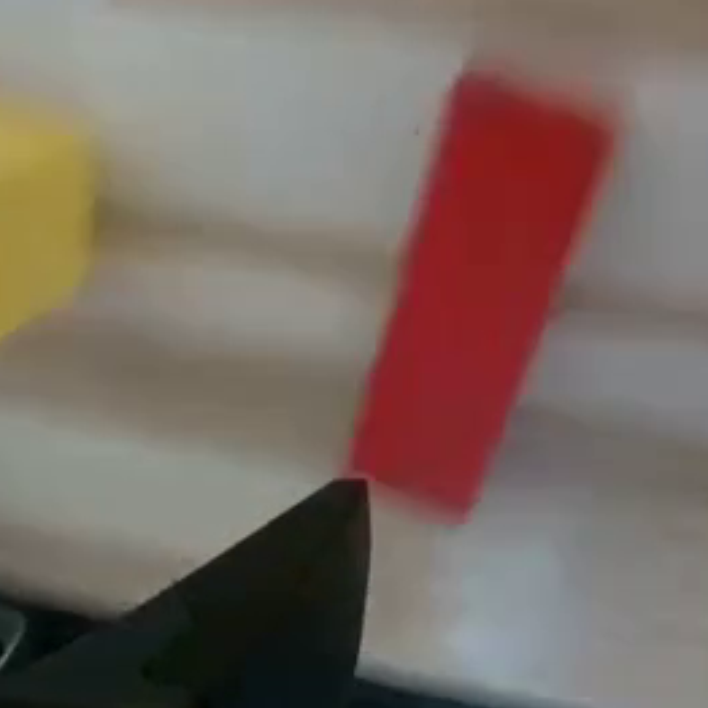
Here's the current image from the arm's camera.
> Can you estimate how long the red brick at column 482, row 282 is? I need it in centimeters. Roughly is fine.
Roughly 8 cm
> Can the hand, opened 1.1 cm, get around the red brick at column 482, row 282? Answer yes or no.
No
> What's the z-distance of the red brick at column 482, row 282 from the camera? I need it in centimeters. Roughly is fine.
Roughly 14 cm
